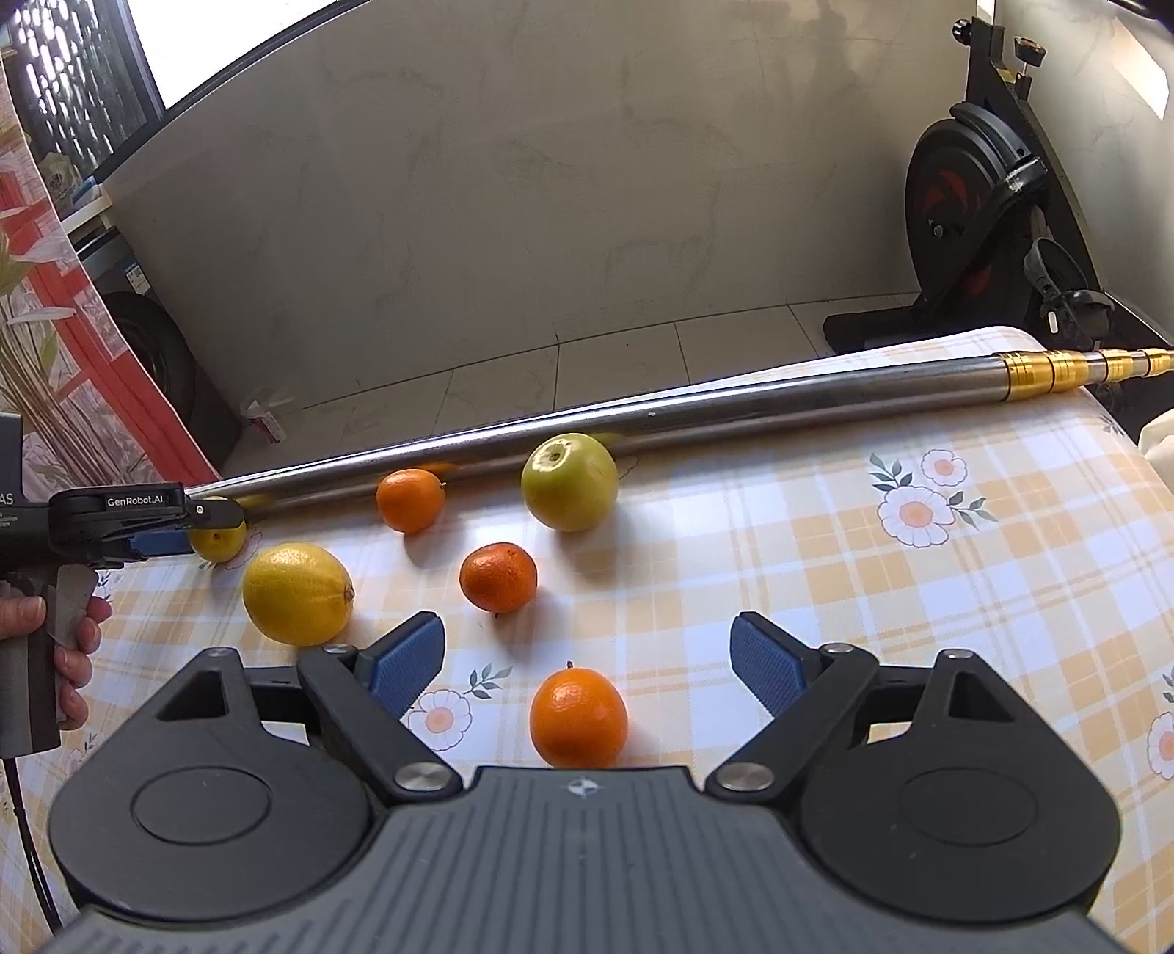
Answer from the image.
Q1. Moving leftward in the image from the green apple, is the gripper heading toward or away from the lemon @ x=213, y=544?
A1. toward

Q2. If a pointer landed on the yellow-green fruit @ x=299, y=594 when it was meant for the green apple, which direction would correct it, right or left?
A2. right

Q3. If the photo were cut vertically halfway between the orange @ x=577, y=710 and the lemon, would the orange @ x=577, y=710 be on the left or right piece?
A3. right

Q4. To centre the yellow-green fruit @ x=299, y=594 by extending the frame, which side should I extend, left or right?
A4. left

